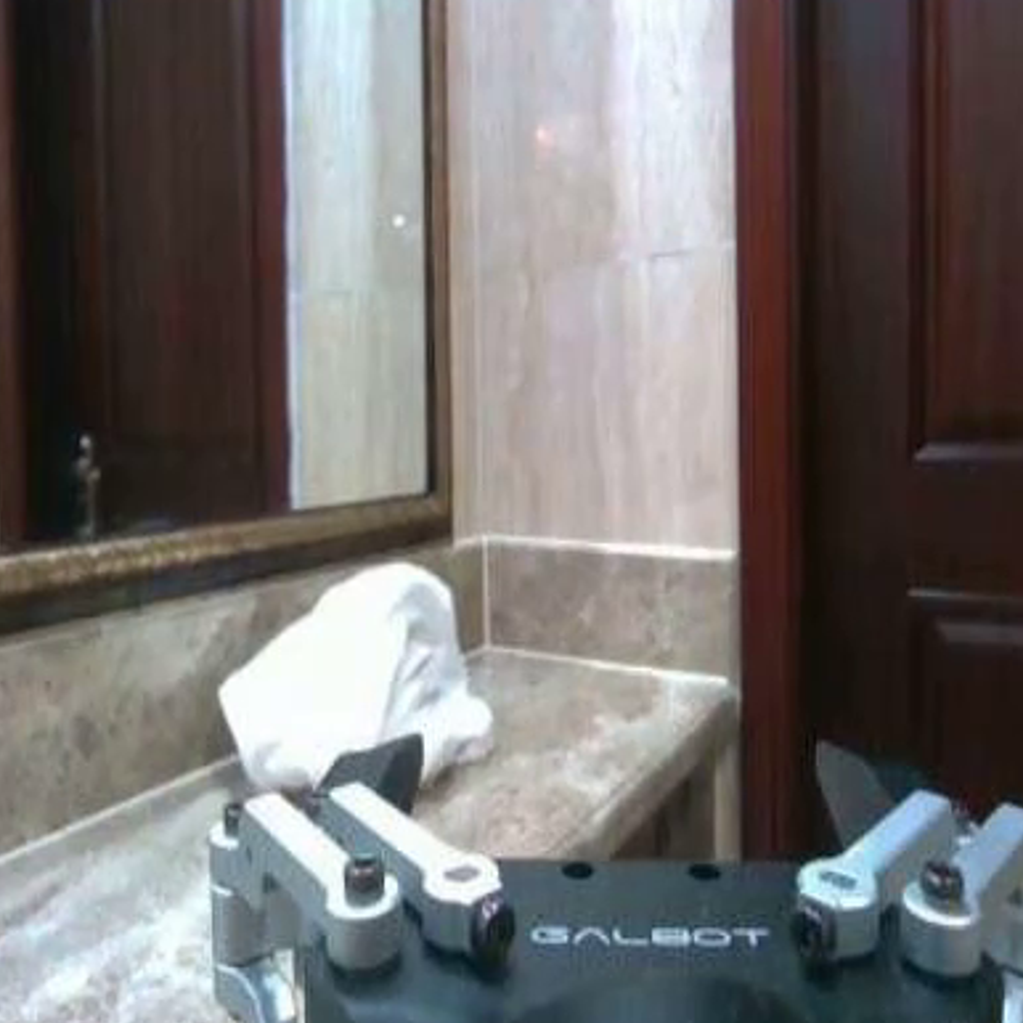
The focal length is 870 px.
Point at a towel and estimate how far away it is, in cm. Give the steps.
Position in the image: (356, 677)
Opposite edges: (231, 731), (462, 654)
Size in the image = sqrt((462 - 231)**2 + (731 - 654)**2) = 243 px
True size ~ 22.5 cm
Depth = focal length * true size / size in the image = 870 * 22.5 / 243 = 80.6 cm
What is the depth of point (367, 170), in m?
1.341
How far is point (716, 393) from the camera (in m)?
1.106
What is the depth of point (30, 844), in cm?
67.2
